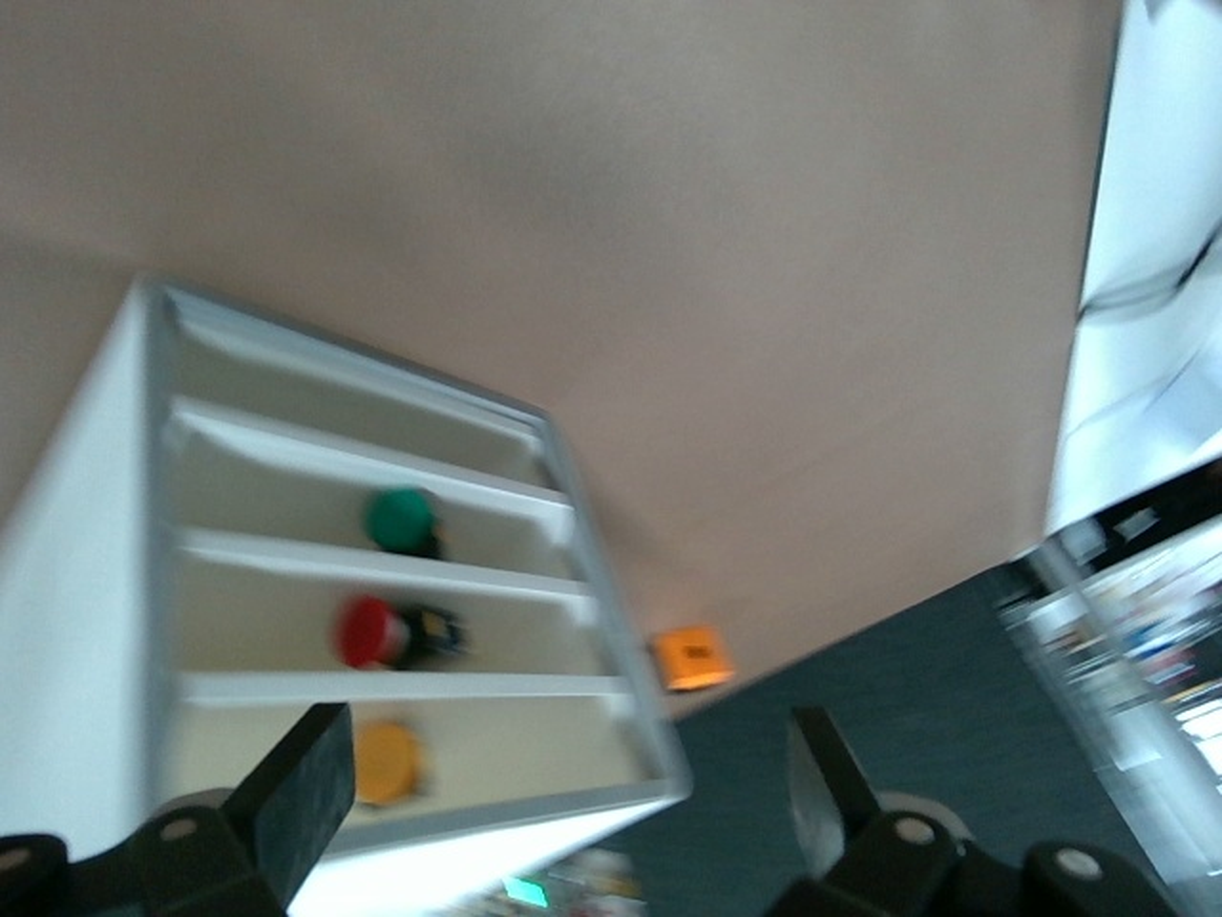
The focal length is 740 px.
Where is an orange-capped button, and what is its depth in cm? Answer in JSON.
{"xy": [386, 761], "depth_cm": 37.3}
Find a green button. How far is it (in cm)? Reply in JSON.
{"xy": [401, 518], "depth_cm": 44.0}
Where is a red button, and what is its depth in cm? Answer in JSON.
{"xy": [373, 631], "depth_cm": 39.6}
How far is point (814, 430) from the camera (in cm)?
73.2
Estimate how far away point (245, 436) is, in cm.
36.8
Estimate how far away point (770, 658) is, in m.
1.41
